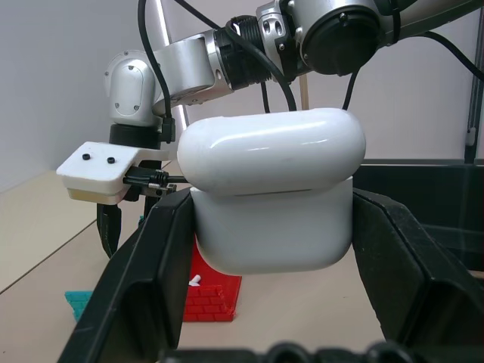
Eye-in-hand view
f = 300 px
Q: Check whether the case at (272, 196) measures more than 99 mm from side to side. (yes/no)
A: No
